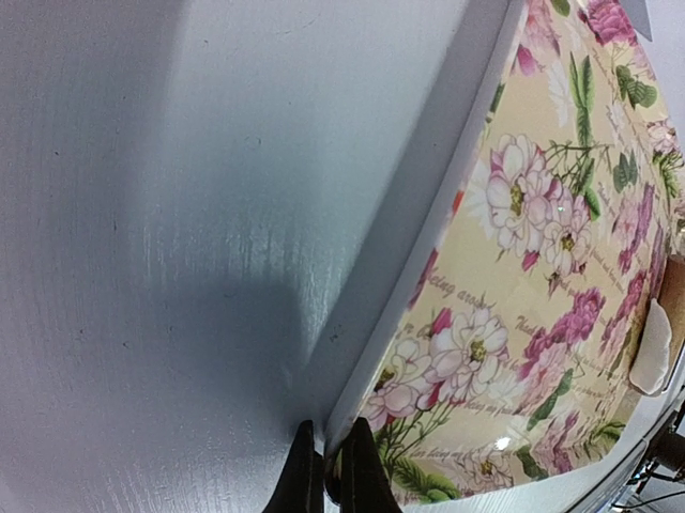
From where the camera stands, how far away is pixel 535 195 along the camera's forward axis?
10.9 cm

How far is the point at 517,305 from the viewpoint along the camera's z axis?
0.383 feet

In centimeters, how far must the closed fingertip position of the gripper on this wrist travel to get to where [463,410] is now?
5.4

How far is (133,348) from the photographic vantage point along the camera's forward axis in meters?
0.071

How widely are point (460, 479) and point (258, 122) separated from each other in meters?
0.147

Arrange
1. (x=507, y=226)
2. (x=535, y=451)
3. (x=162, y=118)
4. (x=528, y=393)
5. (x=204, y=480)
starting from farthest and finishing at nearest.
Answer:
(x=535, y=451), (x=528, y=393), (x=507, y=226), (x=204, y=480), (x=162, y=118)

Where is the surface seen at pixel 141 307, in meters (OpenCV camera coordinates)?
(-0.041, 0.012, 0.070)

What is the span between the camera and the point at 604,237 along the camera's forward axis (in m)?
0.139

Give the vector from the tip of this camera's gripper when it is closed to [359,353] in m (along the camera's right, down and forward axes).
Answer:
(0.007, -0.024, 0.001)

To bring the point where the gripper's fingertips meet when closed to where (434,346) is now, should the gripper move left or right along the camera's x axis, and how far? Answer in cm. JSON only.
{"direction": "right", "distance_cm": 3.0}

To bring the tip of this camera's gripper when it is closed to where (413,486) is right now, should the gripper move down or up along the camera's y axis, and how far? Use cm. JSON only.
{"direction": "down", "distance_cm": 3.3}

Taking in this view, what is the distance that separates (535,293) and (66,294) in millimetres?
144

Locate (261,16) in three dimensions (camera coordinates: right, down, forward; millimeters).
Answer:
(-15, -50, 67)

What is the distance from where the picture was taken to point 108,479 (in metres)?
0.073

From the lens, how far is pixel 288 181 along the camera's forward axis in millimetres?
77

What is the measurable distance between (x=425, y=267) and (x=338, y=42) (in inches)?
2.37

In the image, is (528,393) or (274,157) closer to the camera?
(274,157)

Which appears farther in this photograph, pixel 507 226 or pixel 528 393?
pixel 528 393

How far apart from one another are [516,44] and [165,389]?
0.137m

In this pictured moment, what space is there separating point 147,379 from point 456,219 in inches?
3.48

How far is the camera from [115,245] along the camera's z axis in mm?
65

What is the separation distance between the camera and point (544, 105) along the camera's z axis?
103mm

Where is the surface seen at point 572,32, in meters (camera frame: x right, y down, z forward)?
(0.093, -0.084, 0.103)

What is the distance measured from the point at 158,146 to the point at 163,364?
0.157 ft

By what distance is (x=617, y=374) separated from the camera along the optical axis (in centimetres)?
18.8

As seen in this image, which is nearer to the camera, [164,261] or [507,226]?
[164,261]

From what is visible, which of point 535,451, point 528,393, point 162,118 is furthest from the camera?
point 535,451
